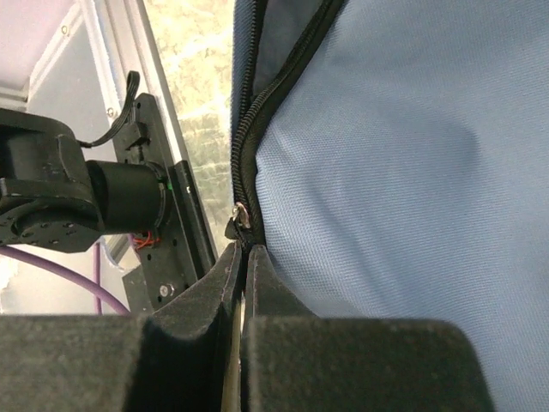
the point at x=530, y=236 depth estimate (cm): 15.9
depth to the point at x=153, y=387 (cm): 3.6
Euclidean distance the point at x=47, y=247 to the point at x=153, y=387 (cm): 26.2
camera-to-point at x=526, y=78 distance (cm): 16.4
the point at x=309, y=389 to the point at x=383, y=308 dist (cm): 15.8
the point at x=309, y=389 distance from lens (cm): 2.9
